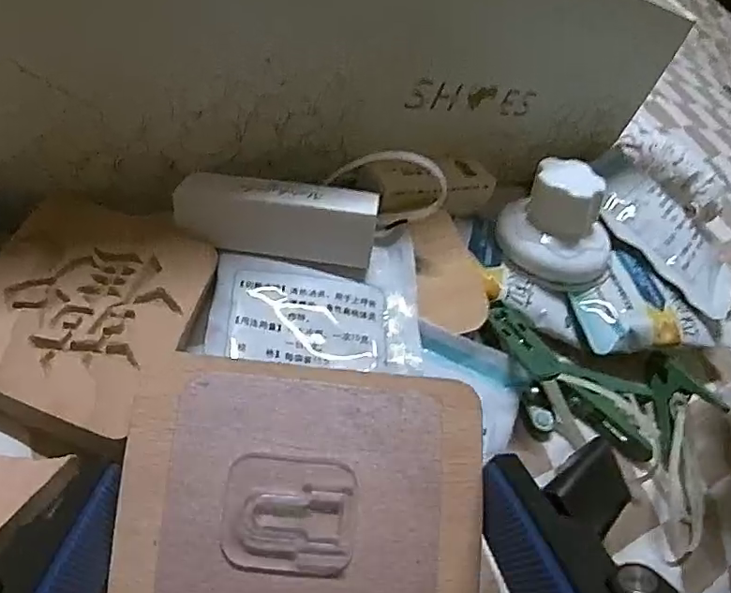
Give me the range from the camera to the spot at (458, 35). Answer: 0.182 meters
What's the distance to the wooden coaster seen at (293, 515) from the camera position? Answer: 0.099 meters
depth check: the spot at (575, 11) vs the shoe box seen at (265, 47), which is farther Answer: The spot at (575, 11)
Range to the spot at (518, 337)? Answer: 0.191 meters
Give me the direct distance from the shoe box seen at (265, 47) to the wooden coaster seen at (293, 515). Answer: 0.128 meters
Answer this for the image: the spot at (568, 137) closer to the camera than the spot at (601, 261)? Answer: No
What's the range from the camera to the spot at (708, 369)? Answer: 0.243 meters
What distance is there between the spot at (568, 137) and the spot at (458, 35)? Answer: 0.103 meters
